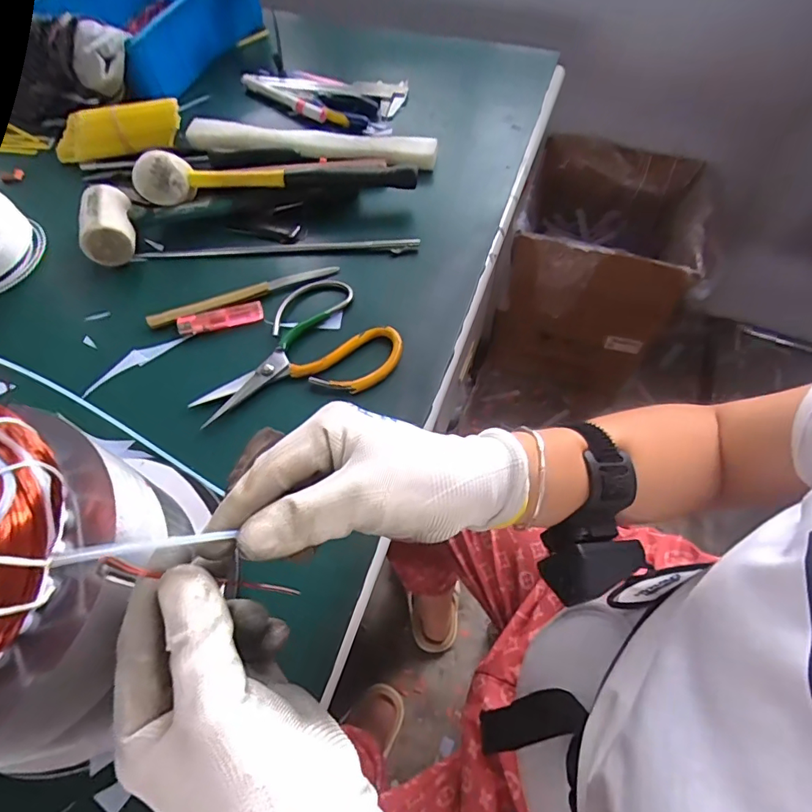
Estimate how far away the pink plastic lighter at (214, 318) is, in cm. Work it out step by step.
Edge pixels: (177, 328), (263, 310)
Real size across the line of sight ≈ 8.3 cm
Size in pixels = √((263 - 177)² + (328 - 310)²) = 88 px
Focal length ≈ 480 px
Depth = focal length × real size / size in pixels = 480 × 8.3 / 88 = 45.3 cm
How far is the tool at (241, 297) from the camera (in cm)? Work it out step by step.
Edge pixels: (146, 324), (337, 267)
Real size across the line of sight ≈ 19.5 cm
Size in pixels = √((337 - 146)² + (324 - 267)²) = 199 px
Depth = focal length × real size / size in pixels = 480 × 19.5 / 199 = 47.0 cm
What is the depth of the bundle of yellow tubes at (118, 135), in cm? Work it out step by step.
Edge pixels: (58, 141), (180, 122)
Real size across the line of sight ≈ 14.5 cm
Size in pixels = √((180 - 58)² + (141 - 122)²) = 123 px
Depth = focal length × real size / size in pixels = 480 × 14.5 / 123 = 56.6 cm
